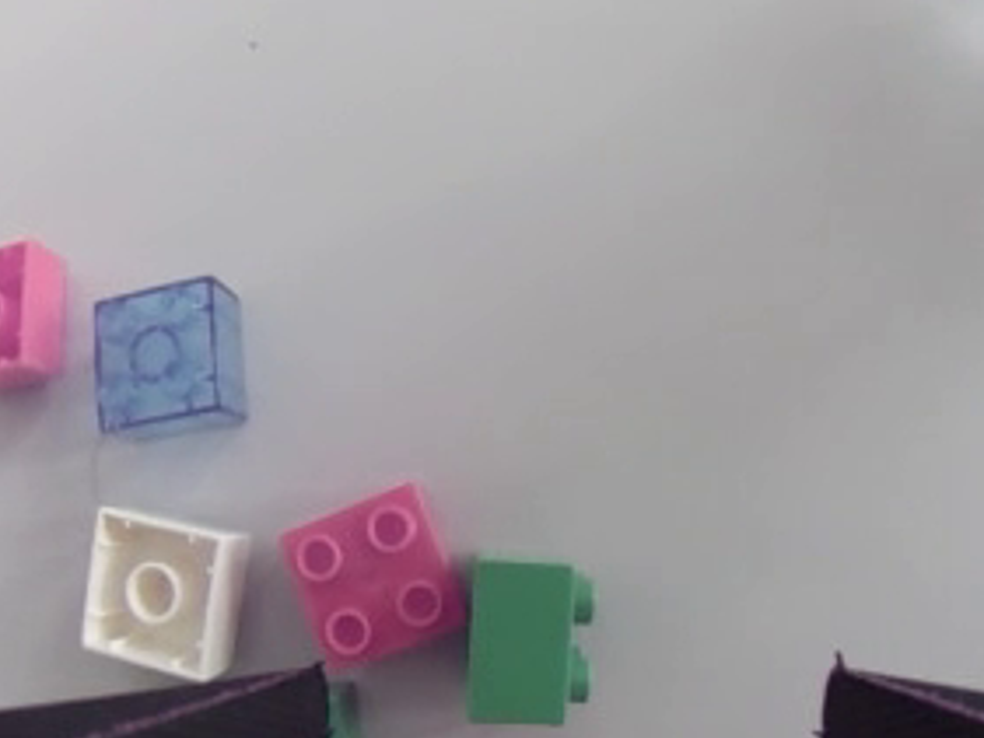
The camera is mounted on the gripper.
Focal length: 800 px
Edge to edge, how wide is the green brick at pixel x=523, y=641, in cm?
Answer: around 2.0 cm
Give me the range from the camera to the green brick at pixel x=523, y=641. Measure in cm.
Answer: around 14.6 cm
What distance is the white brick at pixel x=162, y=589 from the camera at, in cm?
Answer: around 15.8 cm
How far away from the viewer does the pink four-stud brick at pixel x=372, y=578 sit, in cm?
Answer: around 15.6 cm
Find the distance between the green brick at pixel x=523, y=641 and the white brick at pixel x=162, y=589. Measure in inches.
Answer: around 3.2 in
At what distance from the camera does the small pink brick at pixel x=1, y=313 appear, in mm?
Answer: around 150 mm
